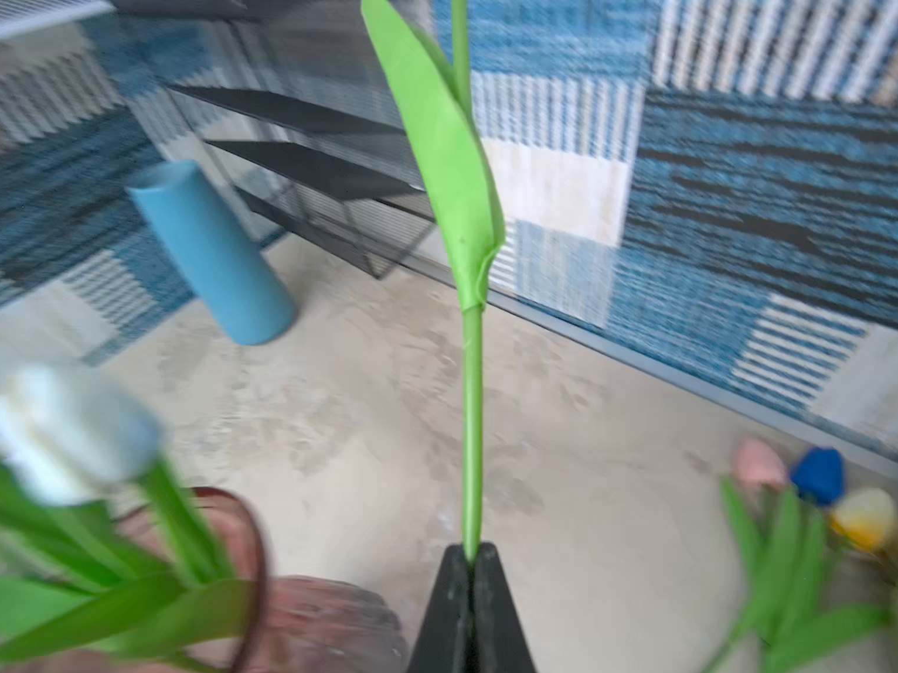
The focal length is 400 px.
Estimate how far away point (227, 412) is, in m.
0.494
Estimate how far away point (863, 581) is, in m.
0.295
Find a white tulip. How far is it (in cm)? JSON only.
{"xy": [78, 435], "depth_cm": 11.4}
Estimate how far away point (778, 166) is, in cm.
29.2
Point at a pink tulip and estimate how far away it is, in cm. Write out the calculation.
Pixel: (758, 467)
Edge pixels: (760, 487), (761, 440)
Apparent size = √((761 − 760)² + (487 − 440)²) = 47 px
True size ≈ 4.0 cm
Distance from the camera = focal length × true size ÷ apparent size = 400 × 4.0 ÷ 47 = 34.0 cm
